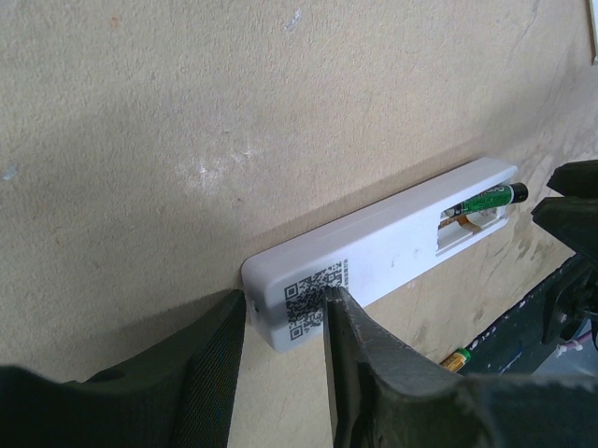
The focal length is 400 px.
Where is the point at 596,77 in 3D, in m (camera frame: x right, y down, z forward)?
(0.208, -0.102, 0.272)

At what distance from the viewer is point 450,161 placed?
0.668ft

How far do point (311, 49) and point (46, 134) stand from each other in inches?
3.26

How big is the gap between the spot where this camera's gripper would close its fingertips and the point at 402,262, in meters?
0.05

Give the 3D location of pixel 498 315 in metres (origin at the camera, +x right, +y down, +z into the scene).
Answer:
(0.163, 0.075, 0.321)

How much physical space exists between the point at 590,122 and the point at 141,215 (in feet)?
1.07

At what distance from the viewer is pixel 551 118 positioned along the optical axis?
9.95 inches

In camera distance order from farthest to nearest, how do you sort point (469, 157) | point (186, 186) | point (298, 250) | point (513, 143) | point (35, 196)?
point (513, 143)
point (469, 157)
point (298, 250)
point (186, 186)
point (35, 196)

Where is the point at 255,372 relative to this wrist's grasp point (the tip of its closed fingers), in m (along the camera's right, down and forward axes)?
(-0.015, 0.039, 0.025)

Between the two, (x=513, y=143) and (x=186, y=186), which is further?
(x=513, y=143)

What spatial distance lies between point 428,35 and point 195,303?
14.0cm

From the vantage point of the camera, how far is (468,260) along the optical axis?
0.26 m

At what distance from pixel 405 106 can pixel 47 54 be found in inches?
5.07

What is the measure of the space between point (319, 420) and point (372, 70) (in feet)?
0.59

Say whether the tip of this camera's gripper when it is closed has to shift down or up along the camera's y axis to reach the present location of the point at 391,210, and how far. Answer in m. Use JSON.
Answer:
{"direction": "up", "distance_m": 0.031}

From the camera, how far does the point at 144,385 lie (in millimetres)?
64

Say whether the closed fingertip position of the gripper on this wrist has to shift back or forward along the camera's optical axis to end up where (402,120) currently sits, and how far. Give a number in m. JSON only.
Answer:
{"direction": "forward", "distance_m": 0.024}

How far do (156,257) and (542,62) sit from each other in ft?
0.76

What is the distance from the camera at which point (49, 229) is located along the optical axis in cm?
10.7

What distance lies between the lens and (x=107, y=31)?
0.325ft

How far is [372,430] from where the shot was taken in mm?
61

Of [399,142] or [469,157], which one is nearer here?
[399,142]

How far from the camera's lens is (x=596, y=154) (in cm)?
32.4

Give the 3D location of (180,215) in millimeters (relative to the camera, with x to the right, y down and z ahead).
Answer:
(-37, -3, 127)

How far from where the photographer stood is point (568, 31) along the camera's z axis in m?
0.23

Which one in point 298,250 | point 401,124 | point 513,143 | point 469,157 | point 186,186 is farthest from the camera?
point 513,143

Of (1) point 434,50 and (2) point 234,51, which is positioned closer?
(2) point 234,51
